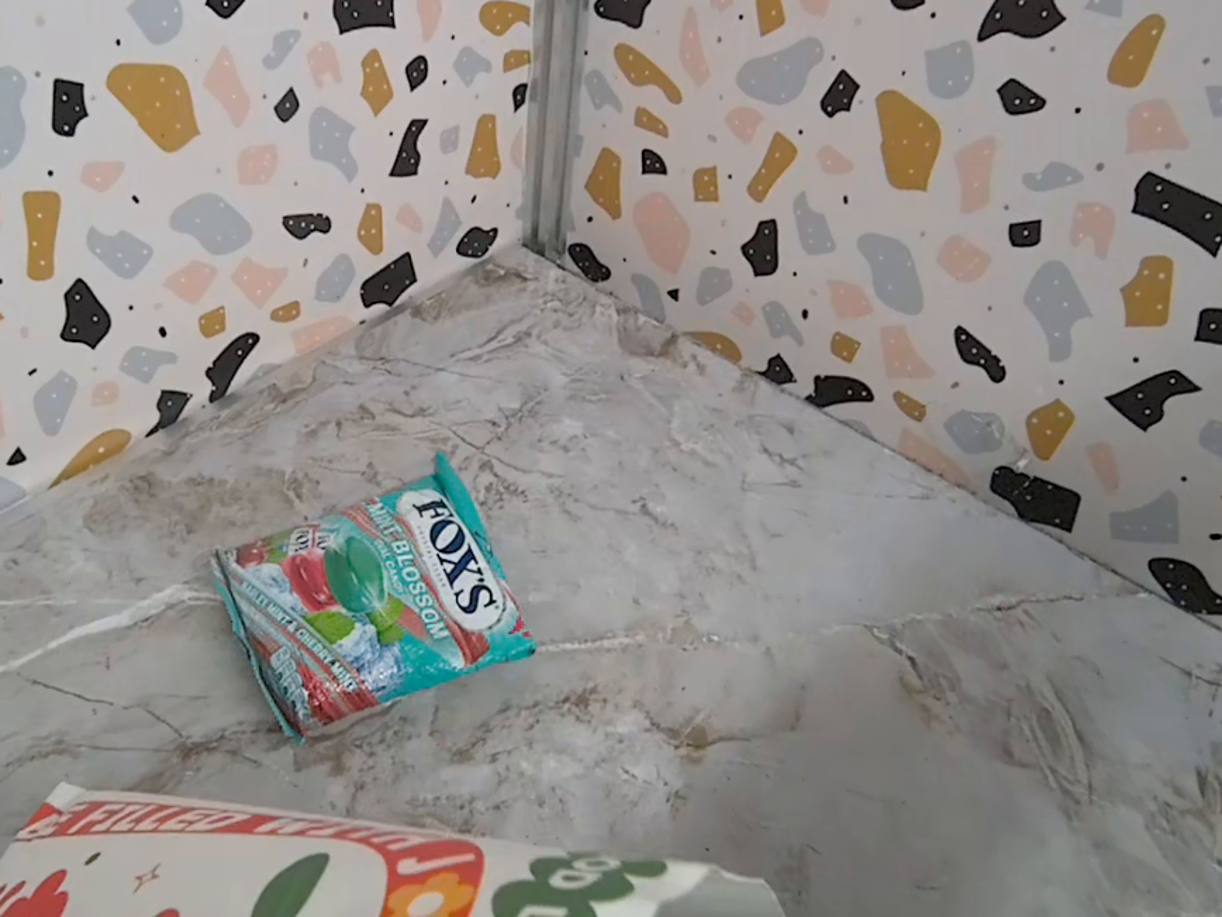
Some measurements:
If the image were cropped to keep only x >= width / 2, would the teal packet @ (373, 603) be cut out?

yes

If you ran np.fliplr on the photo, which side would the teal packet @ (373, 603) appear on, left or right?

right

